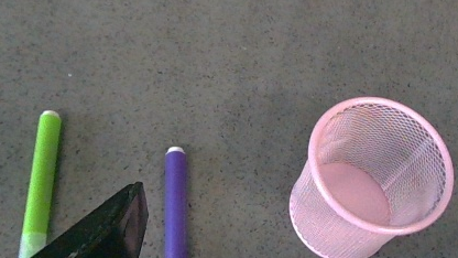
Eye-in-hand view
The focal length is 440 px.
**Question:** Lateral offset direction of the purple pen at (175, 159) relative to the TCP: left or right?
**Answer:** Left.

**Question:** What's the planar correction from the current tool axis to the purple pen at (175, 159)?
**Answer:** Left by 8.8 cm, then down by 13.1 cm.

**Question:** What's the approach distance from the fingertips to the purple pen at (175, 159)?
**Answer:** Approx. 19.6 cm.

